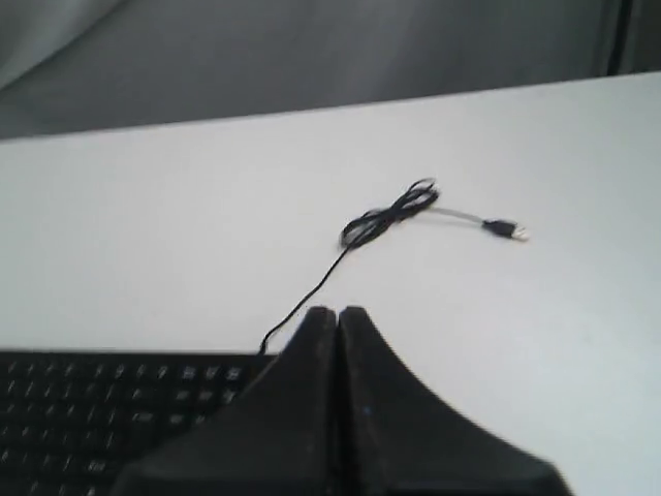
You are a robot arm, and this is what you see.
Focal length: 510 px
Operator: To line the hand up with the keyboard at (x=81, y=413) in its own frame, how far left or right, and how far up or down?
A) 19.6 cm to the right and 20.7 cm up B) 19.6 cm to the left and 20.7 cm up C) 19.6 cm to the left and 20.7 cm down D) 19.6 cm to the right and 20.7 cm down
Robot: C
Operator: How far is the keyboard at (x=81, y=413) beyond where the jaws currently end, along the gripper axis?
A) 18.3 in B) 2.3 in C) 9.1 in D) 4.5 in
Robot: C
